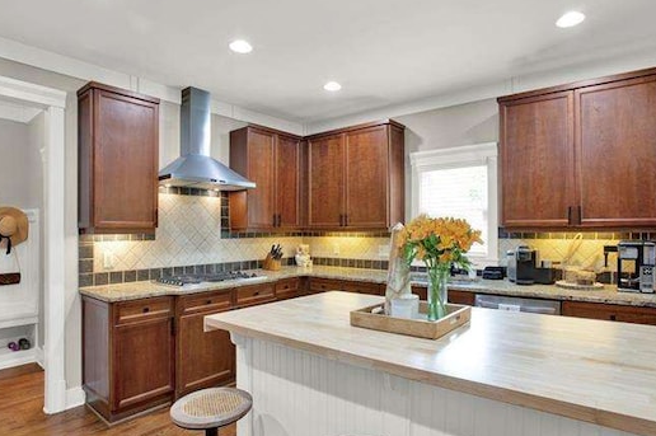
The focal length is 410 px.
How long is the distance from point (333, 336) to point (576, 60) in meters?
3.01

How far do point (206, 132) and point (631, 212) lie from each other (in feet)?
12.1

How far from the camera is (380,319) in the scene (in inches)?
69.3

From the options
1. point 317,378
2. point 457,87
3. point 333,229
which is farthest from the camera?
point 333,229

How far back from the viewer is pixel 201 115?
158 inches

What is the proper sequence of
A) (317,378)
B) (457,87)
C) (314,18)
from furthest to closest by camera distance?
(457,87) > (314,18) > (317,378)

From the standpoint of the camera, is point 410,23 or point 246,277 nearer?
point 410,23

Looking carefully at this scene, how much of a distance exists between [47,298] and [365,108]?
346 cm

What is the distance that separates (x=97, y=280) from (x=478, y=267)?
11.0ft

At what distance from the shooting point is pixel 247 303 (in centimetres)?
378

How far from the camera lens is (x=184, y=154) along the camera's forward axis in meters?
3.94

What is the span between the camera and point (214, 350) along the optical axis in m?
3.53

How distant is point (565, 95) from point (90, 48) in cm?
362

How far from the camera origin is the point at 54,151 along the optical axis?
3232 millimetres

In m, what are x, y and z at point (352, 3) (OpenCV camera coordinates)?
(0.15, -1.28, 2.43)

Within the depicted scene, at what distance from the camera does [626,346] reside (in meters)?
1.46

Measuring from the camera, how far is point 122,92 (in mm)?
3335

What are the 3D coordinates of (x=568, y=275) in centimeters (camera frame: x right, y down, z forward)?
(195, 46, 317)

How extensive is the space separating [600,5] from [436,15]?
966 mm

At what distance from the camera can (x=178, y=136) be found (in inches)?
160

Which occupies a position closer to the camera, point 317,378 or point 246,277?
point 317,378

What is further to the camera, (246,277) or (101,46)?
(246,277)

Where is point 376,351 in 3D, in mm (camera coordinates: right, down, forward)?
(182, 490, 1476)
